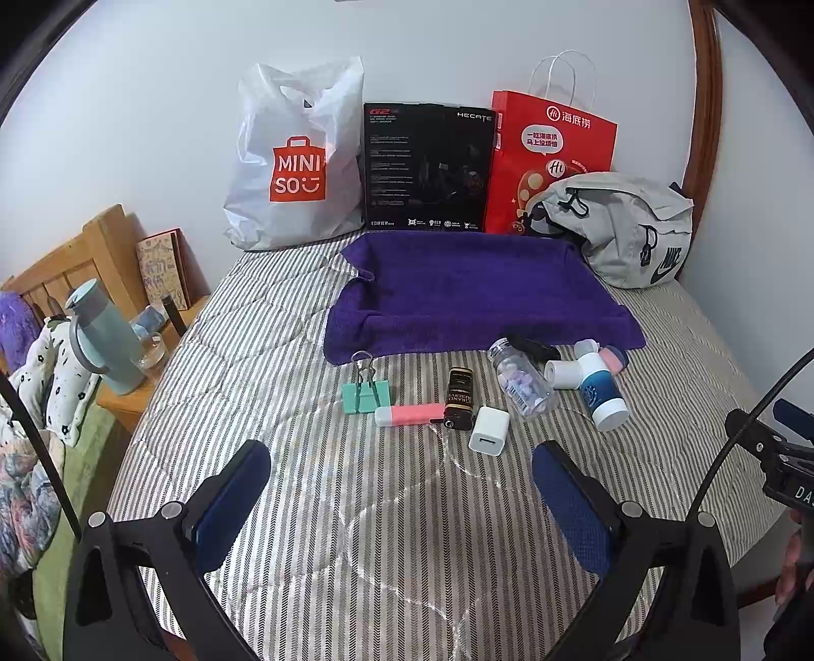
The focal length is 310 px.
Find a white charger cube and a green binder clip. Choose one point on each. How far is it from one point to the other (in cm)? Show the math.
White charger cube: at (487, 439), depth ~ 23.0 cm
Green binder clip: at (362, 395), depth ~ 27.0 cm
Offset in the image plane ~ 10.5 cm
Depth offset = 27.0 - 23.0 = 4.0 cm
Straight-line distance = sqrt(offset in the image plane**2 + depth offset**2) = sqrt(10.5**2 + 4.0**2) = 11.2 cm
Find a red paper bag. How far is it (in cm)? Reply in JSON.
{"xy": [547, 141], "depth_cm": 37.8}
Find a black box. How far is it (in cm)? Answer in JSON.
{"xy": [428, 154], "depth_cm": 43.0}
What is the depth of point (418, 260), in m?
0.443
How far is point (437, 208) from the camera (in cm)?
49.9
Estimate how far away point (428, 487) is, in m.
0.221
